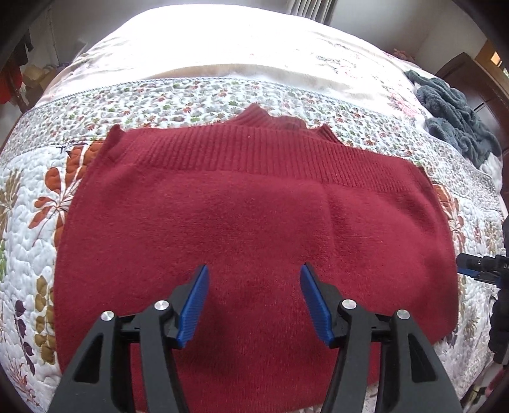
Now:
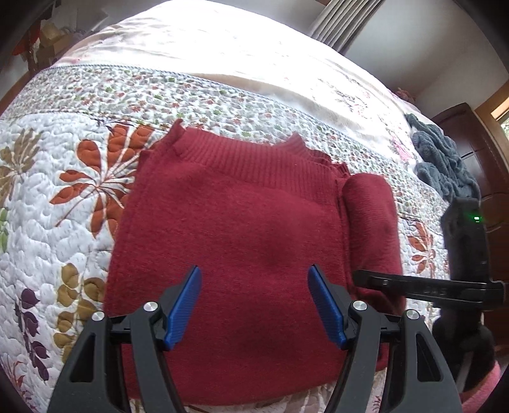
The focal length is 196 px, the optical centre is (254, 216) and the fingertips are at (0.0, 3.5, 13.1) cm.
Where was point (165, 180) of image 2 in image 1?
[97, 188]
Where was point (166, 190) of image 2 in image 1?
[97, 198]
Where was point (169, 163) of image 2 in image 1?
[103, 171]
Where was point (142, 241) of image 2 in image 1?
[76, 250]
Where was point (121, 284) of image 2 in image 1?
[63, 289]
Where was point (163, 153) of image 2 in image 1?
[98, 162]
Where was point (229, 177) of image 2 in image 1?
[162, 169]
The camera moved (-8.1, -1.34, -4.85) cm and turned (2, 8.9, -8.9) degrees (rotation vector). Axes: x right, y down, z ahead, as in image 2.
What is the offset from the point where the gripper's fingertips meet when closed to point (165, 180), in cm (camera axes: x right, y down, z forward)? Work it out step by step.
Match in image 1: (97, 188)
Lens distortion: too large to triangulate
Depth ≈ 17.1 cm
Right of the camera ≈ -8.5 cm
Down from the camera ≈ -3.4 cm
Offset = (right, down, depth) − fingertips = (-8.5, -3.4, 17.1) − (0.0, 3.5, 13.1) = (-8.5, -6.9, 4.0) cm
Would the fingertips close on that exact spot? no
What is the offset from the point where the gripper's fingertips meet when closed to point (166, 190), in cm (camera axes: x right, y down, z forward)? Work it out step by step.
Match in image 1: (97, 198)
Lens distortion: too large to triangulate
Depth ≈ 17.0 cm
Right of the camera ≈ -8.2 cm
Down from the camera ≈ -2.4 cm
Offset = (right, down, depth) − fingertips = (-8.2, -2.4, 17.0) − (0.0, 3.5, 13.1) = (-8.2, -5.9, 3.9) cm
Would the fingertips close on that exact spot? no
